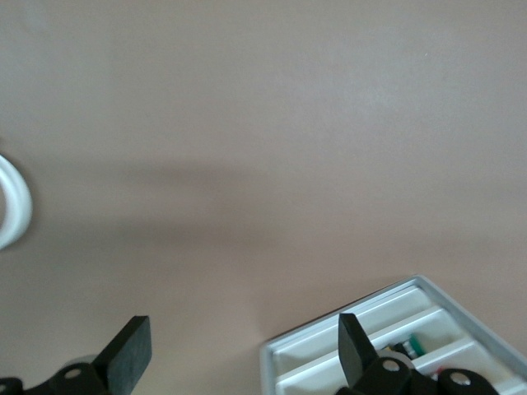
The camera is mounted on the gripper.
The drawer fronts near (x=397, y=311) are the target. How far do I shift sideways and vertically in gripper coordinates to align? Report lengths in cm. 21.2 right / 13.6 down
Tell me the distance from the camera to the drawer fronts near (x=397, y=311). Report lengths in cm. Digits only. 49.0
